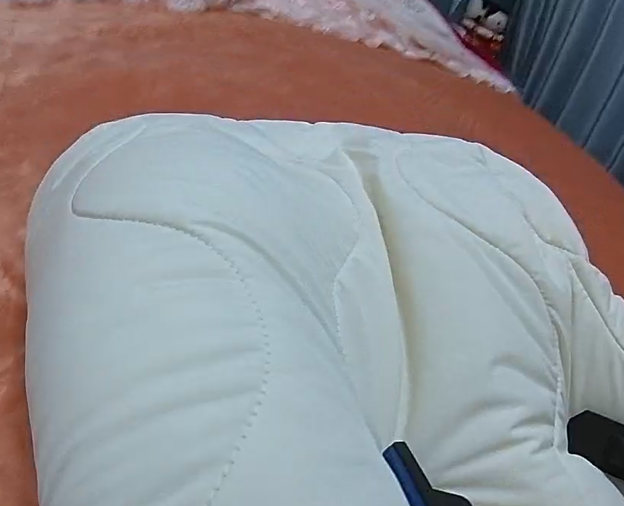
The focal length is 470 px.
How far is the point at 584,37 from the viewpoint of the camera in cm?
156.6

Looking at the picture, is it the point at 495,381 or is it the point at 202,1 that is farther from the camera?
the point at 202,1

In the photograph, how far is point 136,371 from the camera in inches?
3.00

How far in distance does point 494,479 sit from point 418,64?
1300mm

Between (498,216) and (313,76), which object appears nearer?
(498,216)

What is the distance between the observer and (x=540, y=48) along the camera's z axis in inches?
71.20

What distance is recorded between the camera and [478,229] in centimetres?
17.3

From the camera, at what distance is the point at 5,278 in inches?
9.45

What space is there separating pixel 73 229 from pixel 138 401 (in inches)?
2.44

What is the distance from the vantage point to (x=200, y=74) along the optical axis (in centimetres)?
62.3

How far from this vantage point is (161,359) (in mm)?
79

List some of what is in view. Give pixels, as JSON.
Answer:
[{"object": "cream quilted coat", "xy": [256, 388]}]

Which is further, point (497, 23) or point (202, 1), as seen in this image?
point (497, 23)

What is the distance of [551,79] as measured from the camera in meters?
1.751

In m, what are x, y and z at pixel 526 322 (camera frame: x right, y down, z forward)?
(0.078, 0.022, 0.154)

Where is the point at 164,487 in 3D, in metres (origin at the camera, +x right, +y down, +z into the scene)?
(-0.022, 0.035, 0.061)

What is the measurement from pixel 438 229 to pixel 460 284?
0.95 inches

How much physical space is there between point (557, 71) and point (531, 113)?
66.4cm
